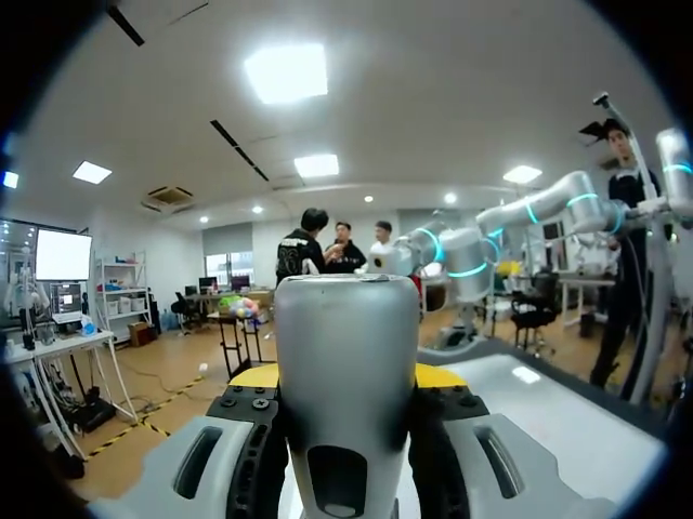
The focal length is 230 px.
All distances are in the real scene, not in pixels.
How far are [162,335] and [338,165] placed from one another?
4541 mm

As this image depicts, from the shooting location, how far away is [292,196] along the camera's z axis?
3.98 metres

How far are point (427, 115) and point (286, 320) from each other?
2.68 m

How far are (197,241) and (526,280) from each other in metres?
7.25

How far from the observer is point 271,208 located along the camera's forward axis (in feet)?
14.24

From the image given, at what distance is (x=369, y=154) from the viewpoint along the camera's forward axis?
114.28 inches

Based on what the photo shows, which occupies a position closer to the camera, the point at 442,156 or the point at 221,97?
the point at 221,97

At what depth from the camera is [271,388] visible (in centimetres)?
7.5

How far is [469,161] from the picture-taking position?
3.03m

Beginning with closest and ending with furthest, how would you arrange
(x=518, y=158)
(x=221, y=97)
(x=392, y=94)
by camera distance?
(x=221, y=97) → (x=392, y=94) → (x=518, y=158)

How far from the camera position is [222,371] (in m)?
2.15

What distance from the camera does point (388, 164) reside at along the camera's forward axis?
10.684ft

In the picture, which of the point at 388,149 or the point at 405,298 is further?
the point at 388,149

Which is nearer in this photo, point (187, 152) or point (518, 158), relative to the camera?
point (187, 152)

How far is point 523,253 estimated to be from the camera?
4098mm

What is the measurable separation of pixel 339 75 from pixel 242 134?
4.141 feet

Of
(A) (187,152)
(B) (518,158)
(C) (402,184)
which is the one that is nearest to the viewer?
(A) (187,152)

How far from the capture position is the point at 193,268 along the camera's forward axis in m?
4.54

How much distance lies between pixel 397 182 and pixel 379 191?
42.0 centimetres

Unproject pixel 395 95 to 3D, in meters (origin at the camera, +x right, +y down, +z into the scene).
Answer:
(0.415, -1.632, 1.700)

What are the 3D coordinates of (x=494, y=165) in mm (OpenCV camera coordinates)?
(2406, -1720, 3061)

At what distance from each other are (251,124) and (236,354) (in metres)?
2.82

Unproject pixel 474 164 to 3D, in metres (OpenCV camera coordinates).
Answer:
(2.021, -1.692, 3.116)
